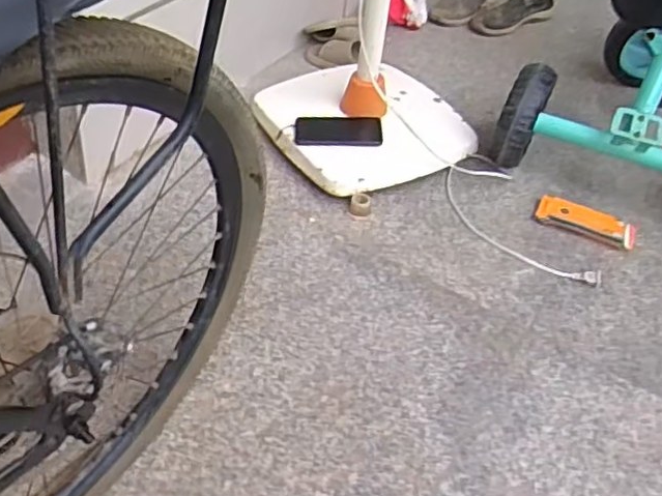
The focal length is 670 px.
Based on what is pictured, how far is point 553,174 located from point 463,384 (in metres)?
0.524

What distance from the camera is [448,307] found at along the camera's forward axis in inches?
42.66

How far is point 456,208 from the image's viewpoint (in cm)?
124.6

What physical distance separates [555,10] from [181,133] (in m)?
1.579

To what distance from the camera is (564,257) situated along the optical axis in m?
1.170

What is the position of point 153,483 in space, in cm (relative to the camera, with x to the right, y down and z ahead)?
(-22.2, 29.5, 82.2)

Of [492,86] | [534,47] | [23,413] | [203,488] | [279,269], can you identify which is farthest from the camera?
[534,47]

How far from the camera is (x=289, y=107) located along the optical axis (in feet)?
4.250

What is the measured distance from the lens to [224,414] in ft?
2.964

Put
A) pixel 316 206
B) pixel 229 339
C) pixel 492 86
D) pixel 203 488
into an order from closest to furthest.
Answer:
pixel 203 488
pixel 229 339
pixel 316 206
pixel 492 86

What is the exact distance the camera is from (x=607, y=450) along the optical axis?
3.065ft

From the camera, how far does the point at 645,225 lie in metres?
1.241

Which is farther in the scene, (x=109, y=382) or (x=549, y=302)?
(x=549, y=302)

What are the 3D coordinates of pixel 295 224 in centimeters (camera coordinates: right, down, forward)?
(-6.3, -4.2, 117.2)

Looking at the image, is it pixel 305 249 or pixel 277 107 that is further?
pixel 277 107

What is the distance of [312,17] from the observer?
5.526 ft

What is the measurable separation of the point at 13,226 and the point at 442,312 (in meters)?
0.817

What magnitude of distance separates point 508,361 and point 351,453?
0.283 metres

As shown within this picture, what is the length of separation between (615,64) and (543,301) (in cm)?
66.4

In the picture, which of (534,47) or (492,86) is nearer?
(492,86)

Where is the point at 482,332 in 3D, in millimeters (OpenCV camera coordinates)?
(227, 129, 1052)

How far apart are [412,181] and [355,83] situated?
215 mm

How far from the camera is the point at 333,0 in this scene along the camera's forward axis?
5.602 ft
